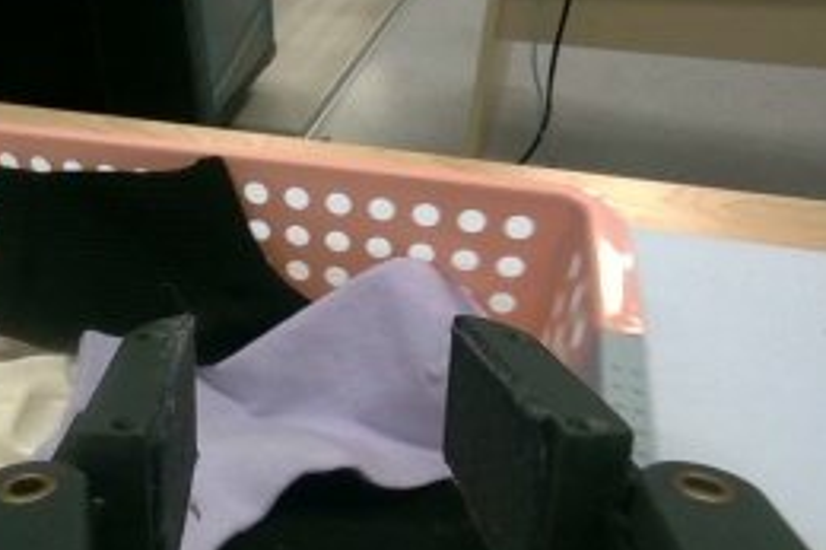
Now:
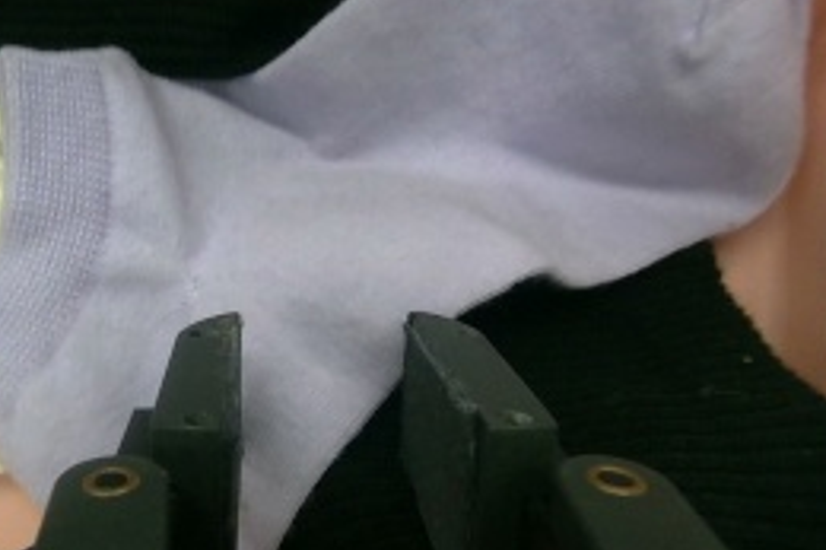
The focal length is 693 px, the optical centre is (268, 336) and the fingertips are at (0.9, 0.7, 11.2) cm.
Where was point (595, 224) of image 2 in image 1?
[402, 462]
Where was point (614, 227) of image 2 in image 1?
[412, 464]
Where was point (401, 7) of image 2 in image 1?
[298, 340]
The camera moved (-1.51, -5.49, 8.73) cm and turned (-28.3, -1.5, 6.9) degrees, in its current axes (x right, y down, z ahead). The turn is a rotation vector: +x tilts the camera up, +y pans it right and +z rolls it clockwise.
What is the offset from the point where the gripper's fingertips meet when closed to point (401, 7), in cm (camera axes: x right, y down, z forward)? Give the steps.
Match in image 1: (298, 340)
Lens distortion: small
Without the rotation = (298, 340) rotated by (28.3, 1.5, -6.9) degrees = (299, -37)
Disparity in x = 299 − 401 = -102 px
Pixels from centre = 299 − 268 = 31 px
Depth = (focal length × move right − pixels from centre × move ahead) / disparity = (693 × (-1.51) − 31 × 8.73) / (-102) = (-1046.43 − 270.63) / (-102) = -1317.06 / (-102) = 12.9 cm
Right of the camera = (x − centre x) × depth / focal length = (401 − 268) × 12.9 / 693 = 2.5 cm
Down from the camera = (y − centre y) × depth / focal length = (7 − 336) × 12.9 / 693 = -6.1 cm
From the fingertips = (right, down, depth) − fingertips = (2.5, -6.1, 12.9) − (0.9, 0.7, 11.2) = (1.6, -6.8, 1.7) cm
Is that point where the fingertips would close? no
